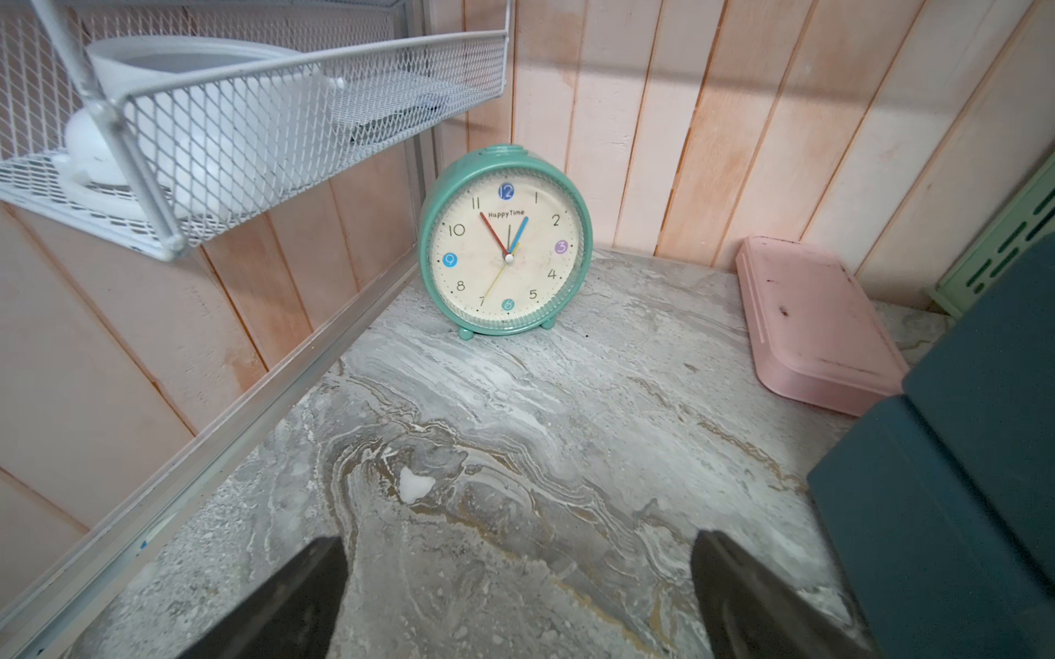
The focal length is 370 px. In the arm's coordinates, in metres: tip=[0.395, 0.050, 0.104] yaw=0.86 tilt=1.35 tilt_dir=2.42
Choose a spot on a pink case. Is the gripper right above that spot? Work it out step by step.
Pink case: at (829, 360)
Going straight down, the gripper lands at: (510, 646)
Gap right in the picture ~ 0.207 m
Gap up in the picture ~ 0.136 m
Picture right, in the arm's axes = (cos(yaw), sin(yaw)) = (cos(0.86), sin(0.86)) = (0.652, 0.758)
Picture up, in the arm's axes = (-sin(yaw), cos(yaw)) = (-0.758, 0.652)
Move = gap right * picture right + gap up * picture up = 0.207 * (0.652, 0.758) + 0.136 * (-0.758, 0.652) = (0.032, 0.246) m
New position = tip + move = (0.395, 0.050) + (0.032, 0.246) = (0.427, 0.296) m
Distance to move = sqrt(0.032**2 + 0.246**2) = 0.248 m
Lined up (within 0.02 m)? 0.248 >= 0.02, so no
